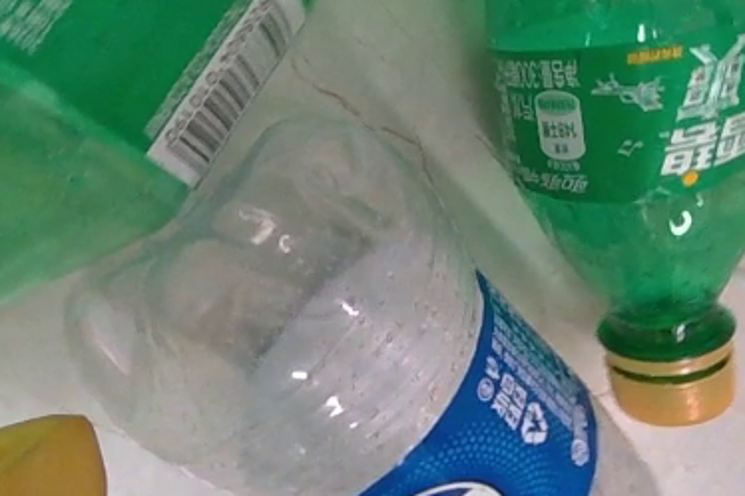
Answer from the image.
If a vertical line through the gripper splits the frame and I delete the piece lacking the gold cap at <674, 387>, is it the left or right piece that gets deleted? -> Left.
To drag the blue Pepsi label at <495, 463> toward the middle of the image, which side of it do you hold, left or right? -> Left.
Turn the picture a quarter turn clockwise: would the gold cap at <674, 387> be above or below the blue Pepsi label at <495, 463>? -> Below.
